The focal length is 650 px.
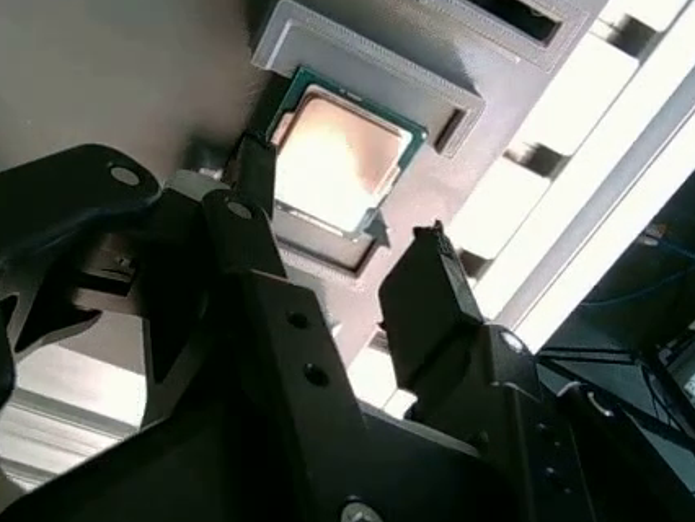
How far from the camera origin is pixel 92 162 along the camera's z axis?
105 mm

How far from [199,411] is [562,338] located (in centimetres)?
137.4

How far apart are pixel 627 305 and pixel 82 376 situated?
128.4cm

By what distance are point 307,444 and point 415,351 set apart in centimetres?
7.0

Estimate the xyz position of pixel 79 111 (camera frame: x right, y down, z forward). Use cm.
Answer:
(-7.2, -4.0, 16.7)

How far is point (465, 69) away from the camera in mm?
171

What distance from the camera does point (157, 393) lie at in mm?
104

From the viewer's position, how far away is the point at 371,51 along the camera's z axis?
0.154 m

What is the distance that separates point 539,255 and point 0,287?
17.0 centimetres

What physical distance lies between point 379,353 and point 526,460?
0.144 meters

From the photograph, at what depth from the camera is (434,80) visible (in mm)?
159

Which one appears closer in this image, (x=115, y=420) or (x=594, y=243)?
(x=594, y=243)

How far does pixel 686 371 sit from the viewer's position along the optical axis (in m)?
1.214

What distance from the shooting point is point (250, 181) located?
127 millimetres

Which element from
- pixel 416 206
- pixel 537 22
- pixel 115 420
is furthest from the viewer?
pixel 115 420

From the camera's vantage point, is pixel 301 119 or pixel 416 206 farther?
pixel 416 206

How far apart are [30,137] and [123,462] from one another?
0.439 feet

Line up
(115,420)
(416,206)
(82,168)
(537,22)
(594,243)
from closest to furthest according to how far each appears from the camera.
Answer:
1. (82,168)
2. (537,22)
3. (416,206)
4. (594,243)
5. (115,420)

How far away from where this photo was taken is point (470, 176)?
0.188 meters

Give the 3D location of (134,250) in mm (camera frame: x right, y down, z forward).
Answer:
(-36, -2, 107)

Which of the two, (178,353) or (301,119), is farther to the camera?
(301,119)

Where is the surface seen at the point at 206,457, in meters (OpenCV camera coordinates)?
(-0.016, 0.022, 0.071)

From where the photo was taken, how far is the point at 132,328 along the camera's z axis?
8.17 inches
